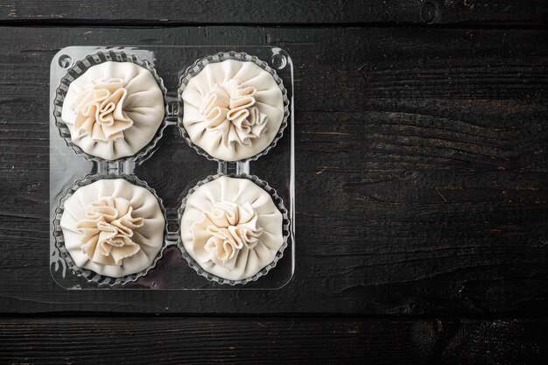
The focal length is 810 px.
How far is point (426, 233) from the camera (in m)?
0.569
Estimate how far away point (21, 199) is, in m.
0.558
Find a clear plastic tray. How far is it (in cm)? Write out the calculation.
Pixel: (172, 170)
Edge pixels: (50, 126), (293, 212)
Span in the image = √((293 − 50)² + (212 − 126)²) = 258 px
True span ≈ 17.9 cm
Distance from the camera = focal length × true span ÷ span in the image = 810 × 17.9 ÷ 258 = 56.2 cm
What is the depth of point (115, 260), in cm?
52.6
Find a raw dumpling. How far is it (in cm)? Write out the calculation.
Pixel: (113, 228)
Edge pixels: (62, 215), (163, 240)
Span in the image = √((163 − 62)² + (240 − 215)²) = 104 px
True span ≈ 6.9 cm
Distance from the camera = focal length × true span ÷ span in the image = 810 × 6.9 ÷ 104 = 53.7 cm
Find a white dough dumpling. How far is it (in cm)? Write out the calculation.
Pixel: (232, 228)
Edge pixels: (193, 192), (270, 263)
Span in the image = √((270 − 193)² + (263 − 192)²) = 105 px
True span ≈ 7.0 cm
Distance from the camera = focal length × true span ÷ span in the image = 810 × 7.0 ÷ 105 = 54.0 cm
